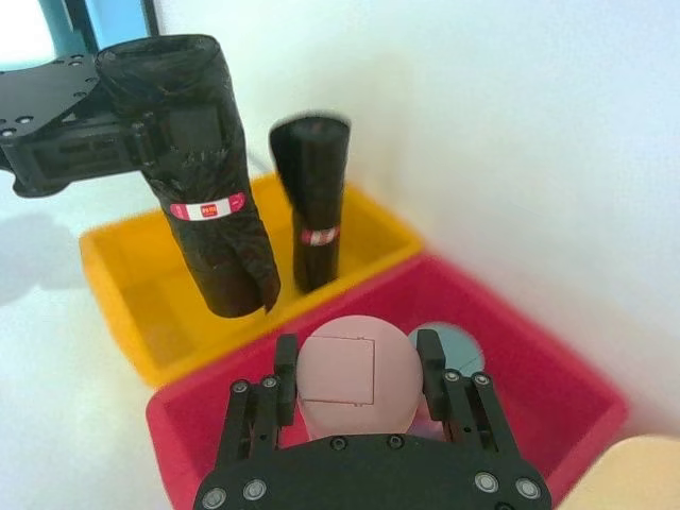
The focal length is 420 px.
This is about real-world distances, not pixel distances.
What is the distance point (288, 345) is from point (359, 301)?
0.510ft

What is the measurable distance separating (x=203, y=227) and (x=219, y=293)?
0.050 metres

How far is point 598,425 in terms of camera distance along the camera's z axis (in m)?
0.239

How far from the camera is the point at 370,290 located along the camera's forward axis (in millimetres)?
313

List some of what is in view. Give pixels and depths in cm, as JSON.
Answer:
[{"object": "bag", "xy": [207, 181], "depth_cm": 19.3}, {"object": "pink cylinder", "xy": [341, 372], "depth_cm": 15.4}, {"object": "grey cylinder", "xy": [455, 346], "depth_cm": 25.8}, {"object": "slimmer black roll", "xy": [311, 202], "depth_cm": 31.9}]

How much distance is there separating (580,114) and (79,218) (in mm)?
475

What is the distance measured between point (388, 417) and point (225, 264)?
0.419ft

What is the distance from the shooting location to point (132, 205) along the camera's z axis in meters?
0.469

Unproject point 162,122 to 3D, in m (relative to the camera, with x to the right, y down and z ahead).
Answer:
(-0.074, -0.054, 0.170)

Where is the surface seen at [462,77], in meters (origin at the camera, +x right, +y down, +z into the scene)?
(0.083, -0.123, 0.287)

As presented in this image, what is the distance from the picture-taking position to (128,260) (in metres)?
0.370

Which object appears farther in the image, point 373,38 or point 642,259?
point 373,38

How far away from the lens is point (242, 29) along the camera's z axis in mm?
480

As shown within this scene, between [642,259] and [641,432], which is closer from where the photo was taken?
[642,259]

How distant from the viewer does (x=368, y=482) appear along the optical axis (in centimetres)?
9.3

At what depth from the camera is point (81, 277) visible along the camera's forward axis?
389 millimetres

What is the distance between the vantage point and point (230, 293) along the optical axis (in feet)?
0.806

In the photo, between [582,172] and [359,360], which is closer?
[359,360]
